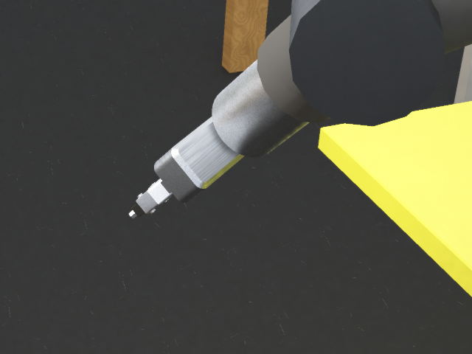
Between pixel (167,276) and pixel (226,167), the nearer to the camera turns out to be pixel (226,167).
The real-world distance between pixel (167,276) and pixel (226,167) is approximately 129 cm.
The nearer to the camera, of pixel (4,130) and pixel (402,283), is pixel (402,283).
As far as I can tell, pixel (372,6) is 62 cm from the camera.
